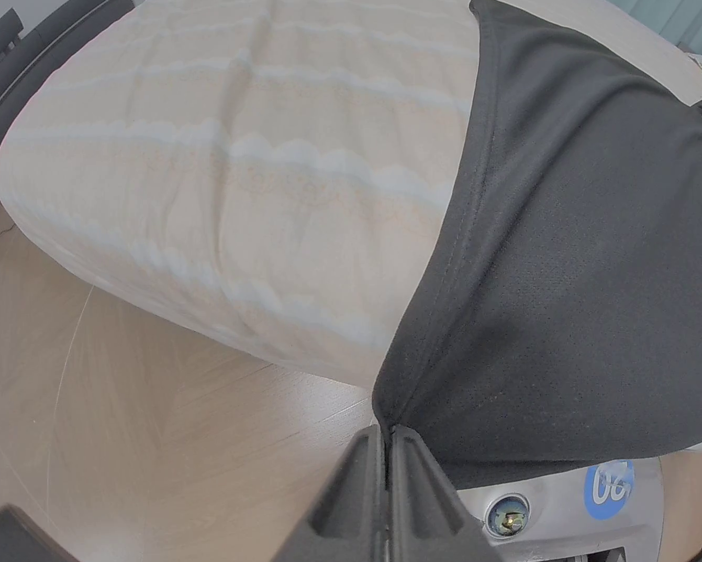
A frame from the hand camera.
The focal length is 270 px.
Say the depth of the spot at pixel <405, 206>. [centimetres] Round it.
Looks like 12 cm.
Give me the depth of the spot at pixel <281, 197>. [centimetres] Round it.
Its depth is about 13 cm.
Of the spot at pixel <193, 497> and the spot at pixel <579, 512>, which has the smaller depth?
Should be the spot at pixel <579, 512>.
